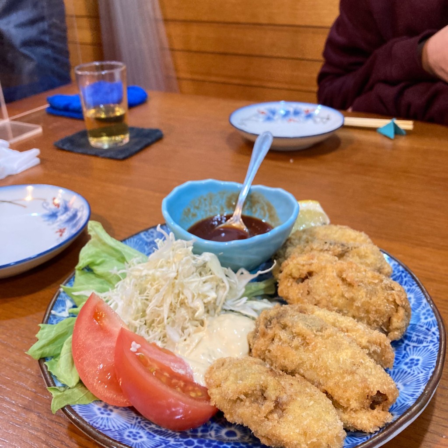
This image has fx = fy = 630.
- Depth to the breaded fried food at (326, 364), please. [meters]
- The scene depth at the breaded fried food at (326, 364) is 0.347 m.
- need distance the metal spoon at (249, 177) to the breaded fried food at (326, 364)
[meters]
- Between the metal spoon at (249, 177) and the breaded fried food at (326, 364), the distance is 0.175 m.
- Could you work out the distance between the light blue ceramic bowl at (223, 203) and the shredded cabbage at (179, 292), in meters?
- The distance of the light blue ceramic bowl at (223, 203) from the shredded cabbage at (179, 292) is about 0.098 m.
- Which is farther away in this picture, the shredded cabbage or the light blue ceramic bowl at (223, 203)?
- Of the shredded cabbage and the light blue ceramic bowl at (223, 203), the more remote from the camera is the light blue ceramic bowl.
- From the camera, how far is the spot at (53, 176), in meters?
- From the lens, the spot at (53, 176) is about 0.606 m away.
